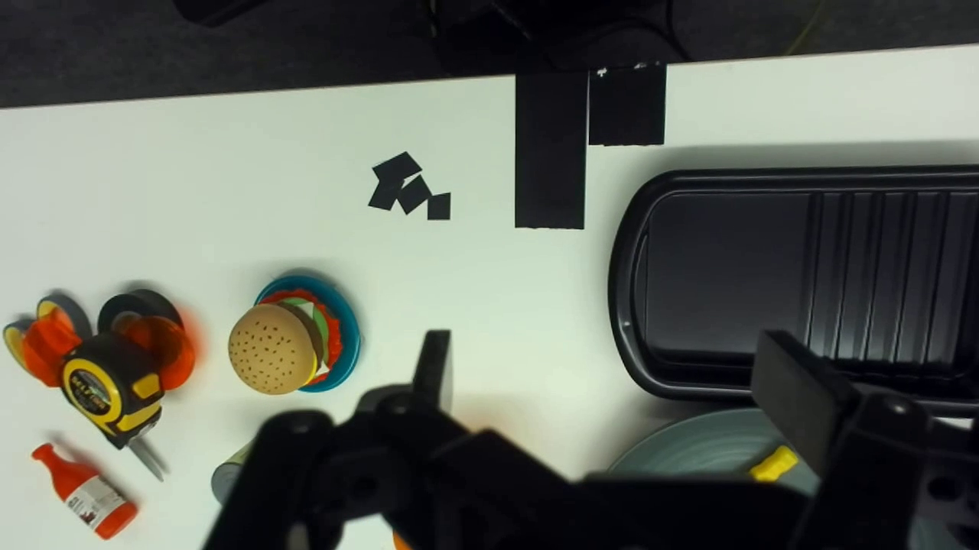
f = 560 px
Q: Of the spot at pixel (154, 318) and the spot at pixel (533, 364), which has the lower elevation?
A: spot at pixel (533, 364)
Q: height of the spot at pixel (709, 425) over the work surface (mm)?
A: 30
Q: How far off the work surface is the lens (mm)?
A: 400
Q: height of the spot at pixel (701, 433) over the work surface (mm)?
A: 24
